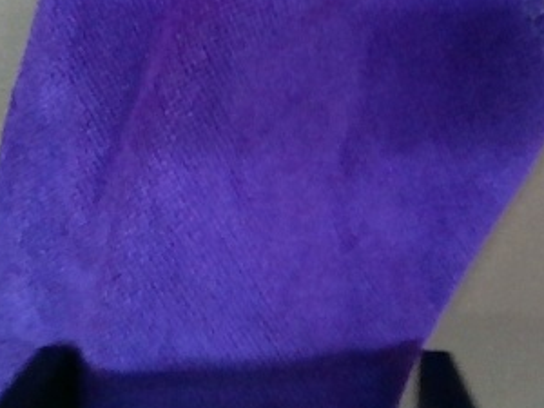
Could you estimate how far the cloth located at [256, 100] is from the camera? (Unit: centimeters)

12.8

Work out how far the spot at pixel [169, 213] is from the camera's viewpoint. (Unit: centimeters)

13.1

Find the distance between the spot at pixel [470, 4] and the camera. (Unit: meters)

0.136

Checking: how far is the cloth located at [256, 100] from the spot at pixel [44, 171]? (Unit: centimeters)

4.9

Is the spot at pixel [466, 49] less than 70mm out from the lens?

No

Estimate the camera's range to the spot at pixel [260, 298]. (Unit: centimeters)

13.7

